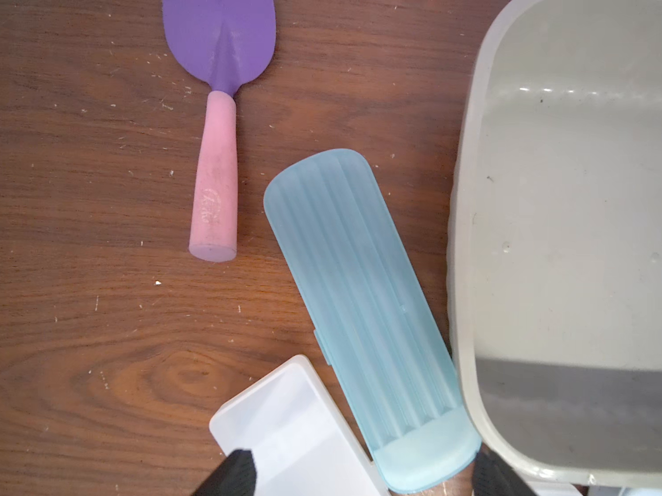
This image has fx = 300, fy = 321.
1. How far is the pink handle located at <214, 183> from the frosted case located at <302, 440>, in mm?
It's about 164 mm.
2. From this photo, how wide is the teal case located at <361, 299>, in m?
0.079 m wide.
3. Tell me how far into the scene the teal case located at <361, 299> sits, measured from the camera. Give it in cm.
The camera is 20.6 cm from the teal case located at <361, 299>.
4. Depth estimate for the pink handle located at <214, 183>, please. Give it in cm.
18.4 cm.
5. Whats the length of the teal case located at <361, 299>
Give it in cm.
Looks like 22.7 cm.
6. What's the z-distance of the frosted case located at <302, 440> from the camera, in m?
Depth: 0.198 m.
